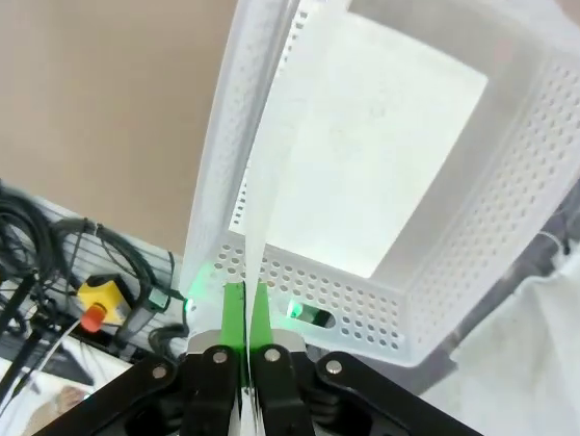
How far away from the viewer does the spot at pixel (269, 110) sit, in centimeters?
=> 26.1 centimeters
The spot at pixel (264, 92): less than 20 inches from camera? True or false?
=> True
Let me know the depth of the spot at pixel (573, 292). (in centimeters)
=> 112.9 centimeters
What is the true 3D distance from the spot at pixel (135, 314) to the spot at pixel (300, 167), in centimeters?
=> 46.5 centimeters
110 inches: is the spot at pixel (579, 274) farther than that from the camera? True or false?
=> False
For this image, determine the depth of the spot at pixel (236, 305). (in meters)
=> 0.132 meters
